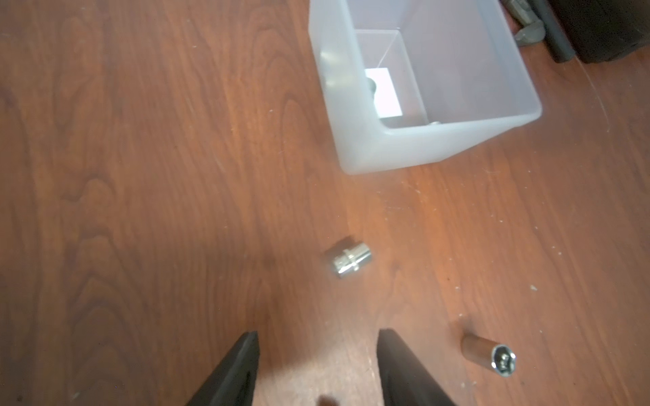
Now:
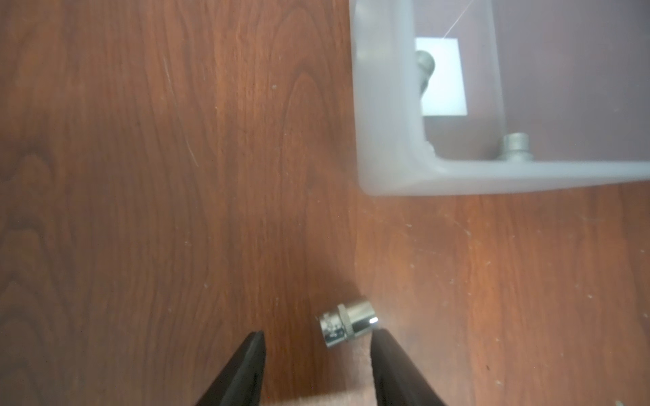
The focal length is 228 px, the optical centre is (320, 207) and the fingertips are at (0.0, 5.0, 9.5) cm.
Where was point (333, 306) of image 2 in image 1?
[340, 252]
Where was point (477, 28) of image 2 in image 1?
[398, 60]
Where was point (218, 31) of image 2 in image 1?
[224, 76]
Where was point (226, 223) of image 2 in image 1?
[253, 208]
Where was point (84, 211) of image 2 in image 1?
[142, 215]
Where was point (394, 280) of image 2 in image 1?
[376, 230]
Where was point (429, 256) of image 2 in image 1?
[396, 211]
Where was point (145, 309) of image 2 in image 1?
[202, 281]
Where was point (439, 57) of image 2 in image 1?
[378, 81]
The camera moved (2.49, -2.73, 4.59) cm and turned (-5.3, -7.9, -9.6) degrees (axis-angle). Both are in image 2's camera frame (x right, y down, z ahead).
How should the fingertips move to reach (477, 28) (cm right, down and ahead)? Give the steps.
In image 1: (398, 60)
Lens distortion: small
Corrected for the turn = (398, 60) rotated by (5.3, 7.9, 9.6) degrees = (471, 37)
Parallax in y = 37 − 28 = 9 px, too small to triangulate
Estimated depth ≈ 14.3 cm
Right of the camera ≈ 9.9 cm
Down from the camera ≈ -10.5 cm
Offset = (right, down, depth) − fingertips = (9.9, -10.5, 14.3) − (0.0, 5.0, 9.5) = (9.9, -15.5, 4.8) cm
Would closing now pinch that exact spot? no
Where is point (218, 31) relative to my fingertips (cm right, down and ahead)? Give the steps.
In image 1: (224, 76)
Lens distortion: small
Corrected for the turn = (224, 76) rotated by (5.3, 7.9, 9.6) degrees = (279, 40)
Parallax in x = 279 − 218 = 61 px
Pixels from centre = 279 − 320 = -41 px
Depth = (focal length × move right − pixels from centre × move ahead) / parallax = (228 × 2.49 − (-41) × 4.59) / 61 = (567.72 − (-188.19)) / 61 = 755.91 / 61 = 12.4 cm
Right of the camera ≈ -5.6 cm
Down from the camera ≈ -9.0 cm
Offset = (right, down, depth) − fingertips = (-5.6, -9.0, 12.4) − (0.0, 5.0, 9.5) = (-5.6, -14.0, 2.9) cm
Would closing now pinch that exact spot? no
